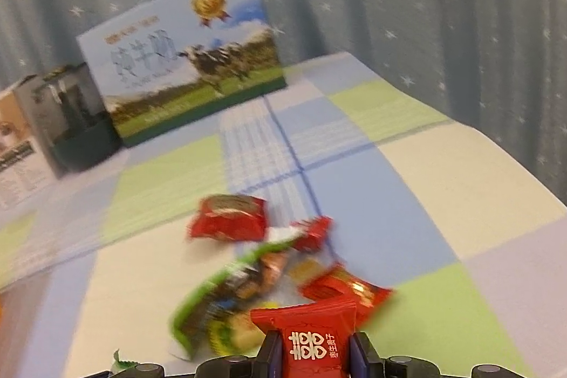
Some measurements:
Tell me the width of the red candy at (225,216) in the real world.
Approximately 3.7 cm.

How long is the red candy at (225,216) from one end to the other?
Approximately 5.7 cm.

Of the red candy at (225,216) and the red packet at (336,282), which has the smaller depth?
The red packet.

